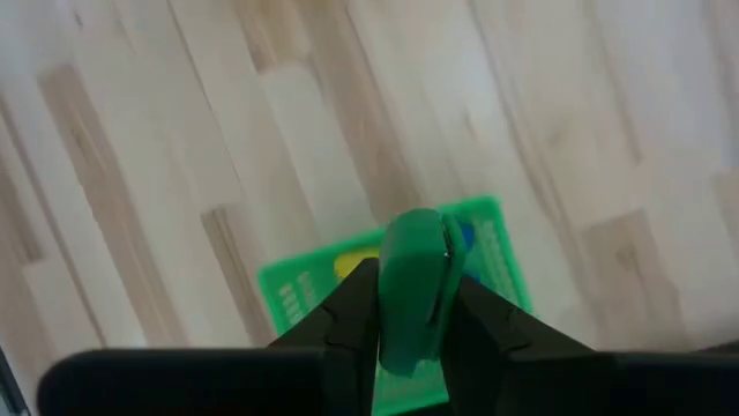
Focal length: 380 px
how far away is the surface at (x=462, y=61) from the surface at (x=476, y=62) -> Approximately 0.9 centimeters
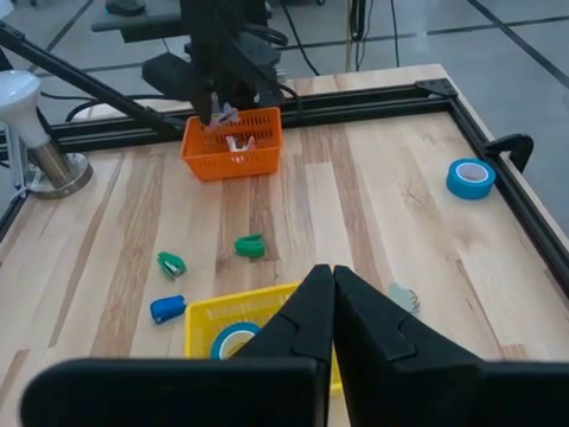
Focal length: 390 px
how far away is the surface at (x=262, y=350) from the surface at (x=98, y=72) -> Approximately 331.1 centimeters
